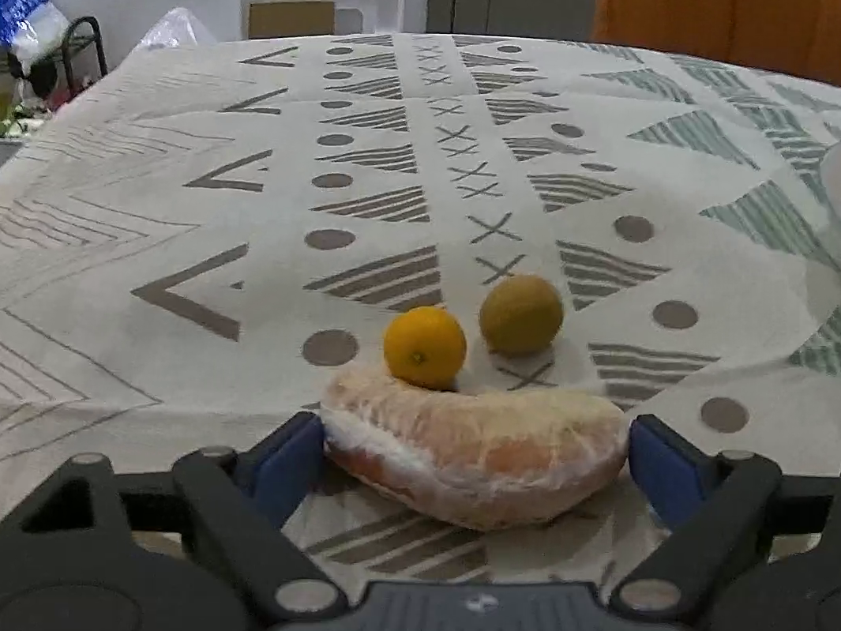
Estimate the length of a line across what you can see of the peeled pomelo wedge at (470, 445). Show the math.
Physical size ≈ 3.4 cm
Edges: (459, 526), (478, 393)
Size in the image = √((478 − 459)² + (526 − 393)²) = 134 px
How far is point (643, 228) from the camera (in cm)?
24.2
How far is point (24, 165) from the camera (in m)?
0.258
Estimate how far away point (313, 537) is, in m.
0.136
